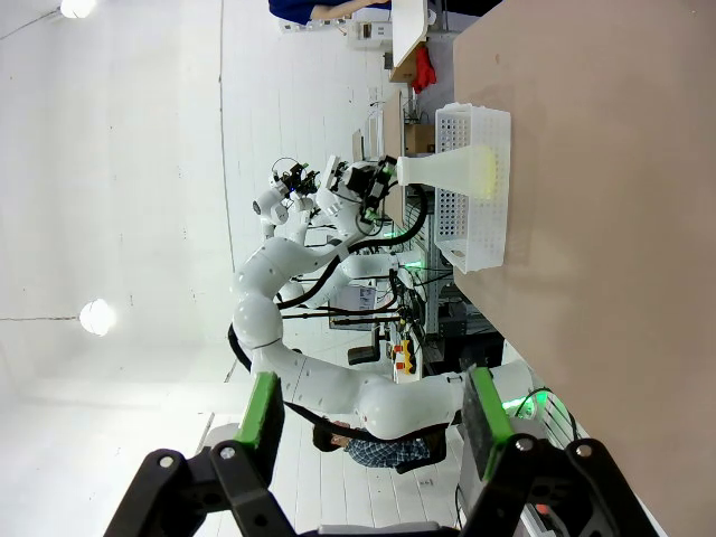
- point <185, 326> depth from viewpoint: 4.168 m
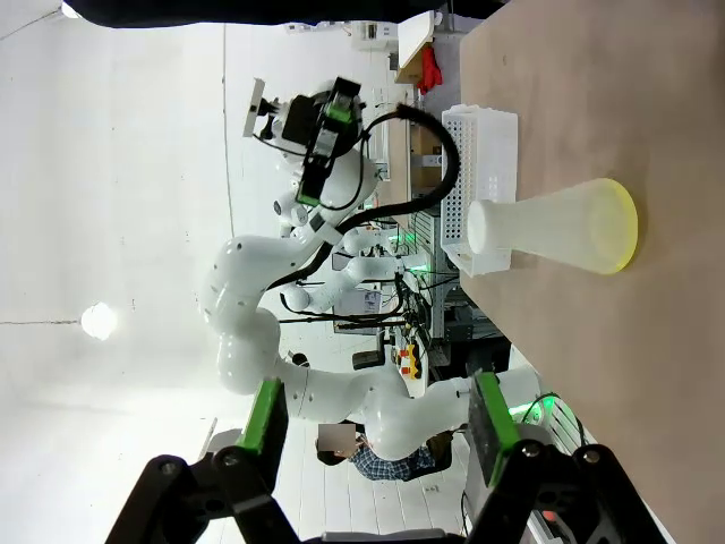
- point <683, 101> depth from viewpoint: 0.258 m
